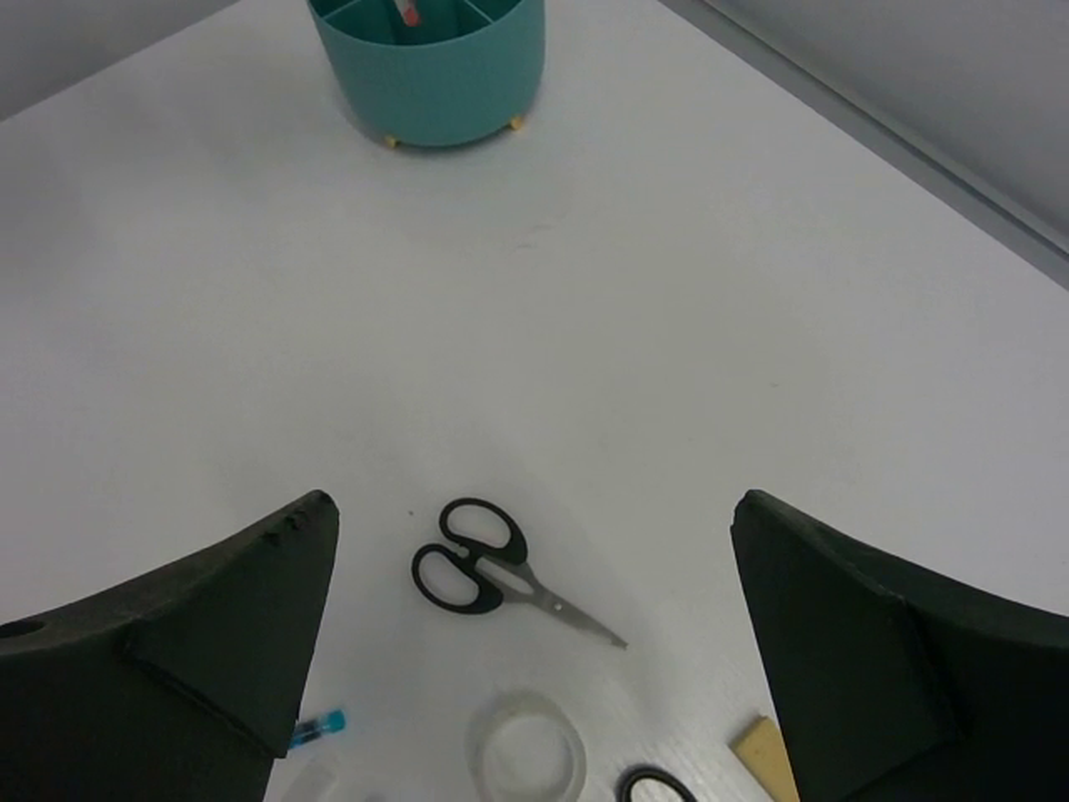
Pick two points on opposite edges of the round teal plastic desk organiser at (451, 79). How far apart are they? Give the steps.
Real size ~ 13.1 cm
Edges: (336, 73), (540, 73)
Size in pixels = 540 - 336 = 204 px
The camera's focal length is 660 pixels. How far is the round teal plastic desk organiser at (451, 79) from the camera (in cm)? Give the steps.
Distance = focal length * real size / size in pixels = 660 * 13.1 / 204 = 42.4 cm
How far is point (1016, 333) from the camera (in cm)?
38.6
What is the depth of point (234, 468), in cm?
36.9
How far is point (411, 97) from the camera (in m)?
0.400
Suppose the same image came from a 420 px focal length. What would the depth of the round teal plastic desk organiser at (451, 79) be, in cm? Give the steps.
Distance = focal length * real size / size in pixels = 420 * 13.1 / 204 = 27.0 cm
